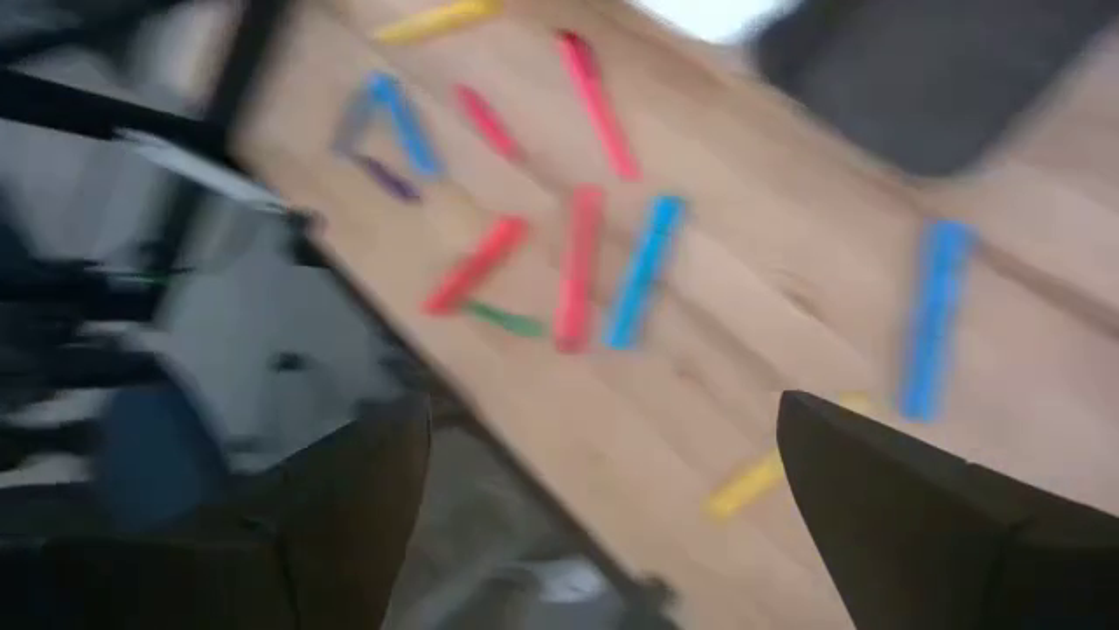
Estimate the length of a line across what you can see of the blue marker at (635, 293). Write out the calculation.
Actual size: about 12.2 cm
Opposite edges: (616, 347), (671, 196)
Size in pixels = sqrt((671 - 616)^2 + (347 - 196)^2) = 161 px
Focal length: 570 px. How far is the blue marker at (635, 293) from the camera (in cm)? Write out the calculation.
Depth = focal length * actual size / size in pixels = 570 * 12.2 / 161 = 43.2 cm
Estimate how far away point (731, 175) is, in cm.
40.4
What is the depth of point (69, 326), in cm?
67.3
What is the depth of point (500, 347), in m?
0.502
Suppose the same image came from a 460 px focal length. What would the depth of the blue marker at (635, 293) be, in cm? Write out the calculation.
Depth = focal length * actual size / size in pixels = 460 * 12.2 / 161 = 34.9 cm
